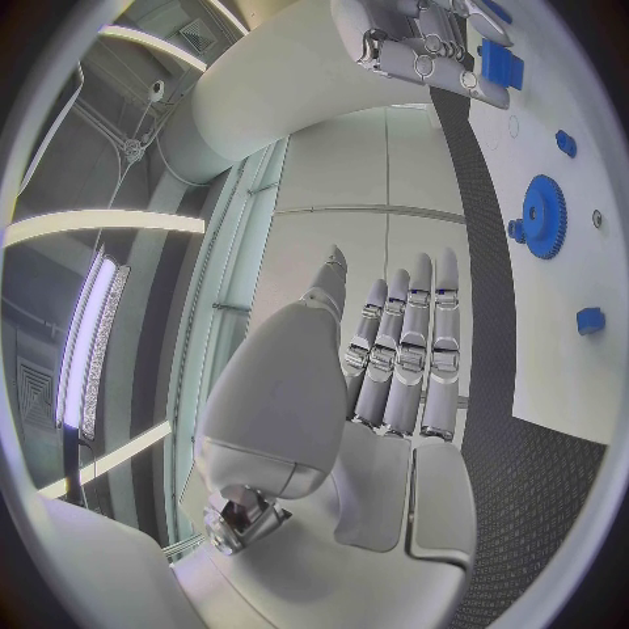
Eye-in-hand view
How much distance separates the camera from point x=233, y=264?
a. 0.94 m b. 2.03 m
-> b
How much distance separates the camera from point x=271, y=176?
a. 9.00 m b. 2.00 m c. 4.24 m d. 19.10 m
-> b
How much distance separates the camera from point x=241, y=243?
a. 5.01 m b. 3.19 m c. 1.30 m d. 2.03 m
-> d
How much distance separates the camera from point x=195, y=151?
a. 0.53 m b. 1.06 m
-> b
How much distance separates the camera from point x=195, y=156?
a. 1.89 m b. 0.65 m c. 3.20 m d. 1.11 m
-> d
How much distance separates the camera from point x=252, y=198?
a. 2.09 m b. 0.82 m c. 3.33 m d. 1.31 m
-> a
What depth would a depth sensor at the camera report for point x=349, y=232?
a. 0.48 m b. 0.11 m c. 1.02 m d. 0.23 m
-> c
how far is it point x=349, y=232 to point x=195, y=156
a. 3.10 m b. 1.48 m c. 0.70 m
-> b
